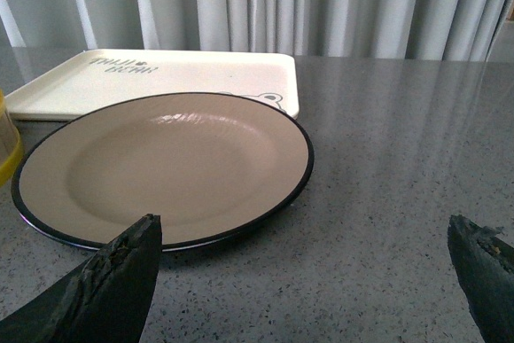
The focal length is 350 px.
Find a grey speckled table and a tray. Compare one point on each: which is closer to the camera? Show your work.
Grey speckled table: at (410, 177), depth ≈ 34.3 cm
Tray: at (162, 76), depth ≈ 57.2 cm
Depths: 34.3 < 57.2
Answer: grey speckled table
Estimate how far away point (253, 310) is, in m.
0.216
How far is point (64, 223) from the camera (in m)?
0.211
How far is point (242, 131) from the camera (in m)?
0.348
